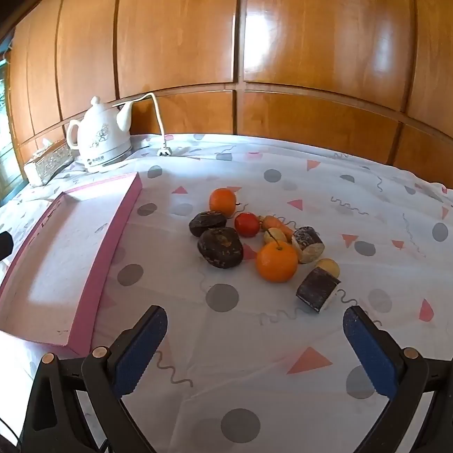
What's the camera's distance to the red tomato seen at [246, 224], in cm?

24.7 cm

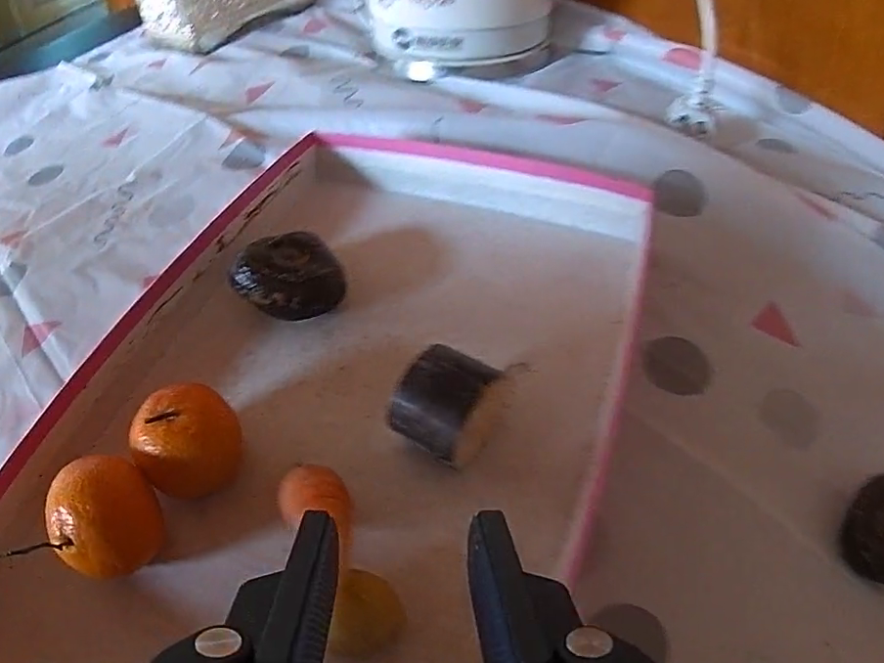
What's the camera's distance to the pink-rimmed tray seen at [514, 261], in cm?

27.1 cm

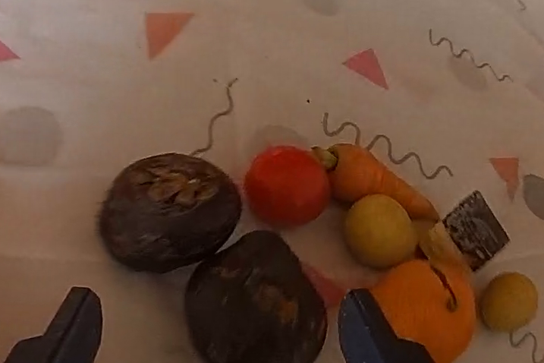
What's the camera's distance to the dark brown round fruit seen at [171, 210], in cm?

13.8 cm

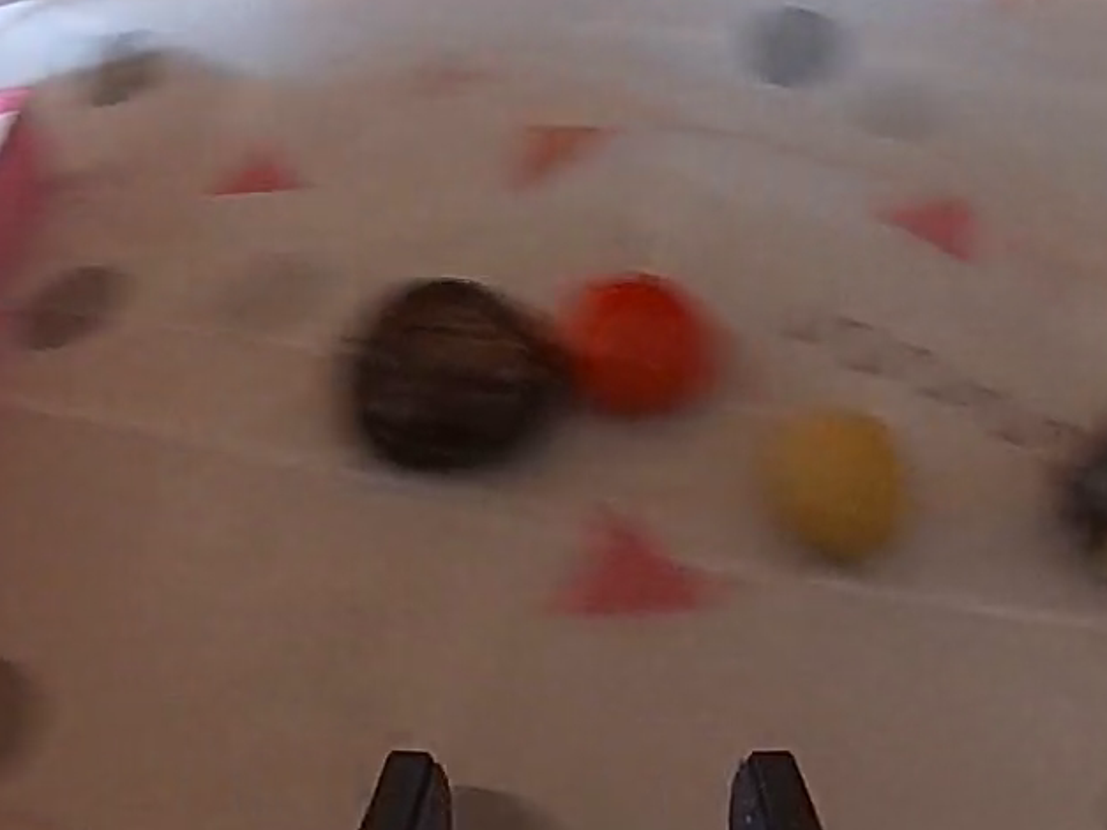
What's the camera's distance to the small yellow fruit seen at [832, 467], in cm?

18.8 cm

